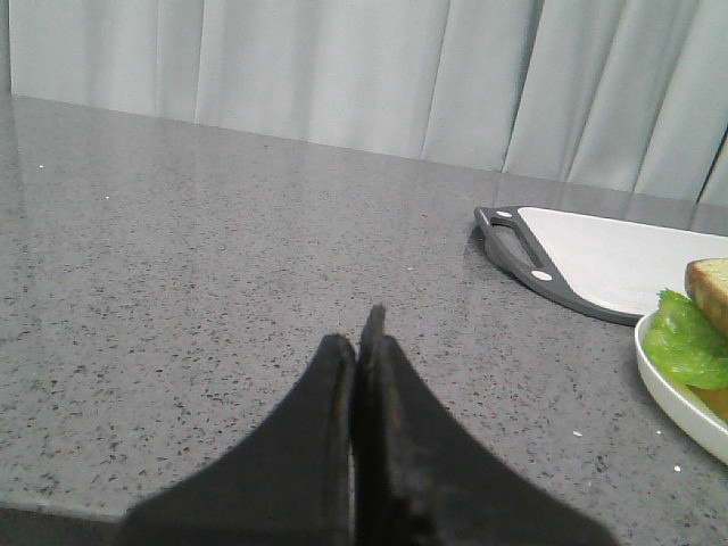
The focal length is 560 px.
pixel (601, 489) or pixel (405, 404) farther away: pixel (601, 489)
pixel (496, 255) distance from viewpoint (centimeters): 45.1
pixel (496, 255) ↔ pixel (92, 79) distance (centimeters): 60.9
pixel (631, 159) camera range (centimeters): 78.1
